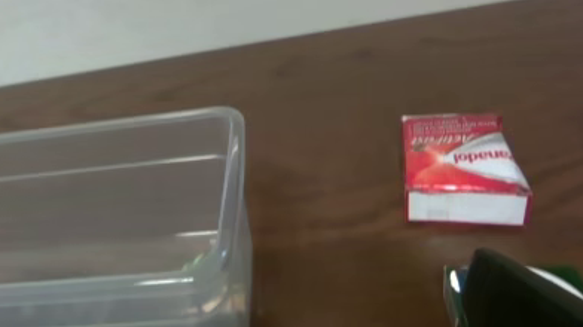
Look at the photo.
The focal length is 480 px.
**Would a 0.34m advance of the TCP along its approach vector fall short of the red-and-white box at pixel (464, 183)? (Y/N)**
N

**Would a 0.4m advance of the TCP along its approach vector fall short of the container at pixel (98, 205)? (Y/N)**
N

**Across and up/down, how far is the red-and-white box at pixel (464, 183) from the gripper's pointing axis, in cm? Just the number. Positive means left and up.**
-14.6, -9.3

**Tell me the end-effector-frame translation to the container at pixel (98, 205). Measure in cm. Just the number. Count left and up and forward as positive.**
8.8, -12.9, 20.3

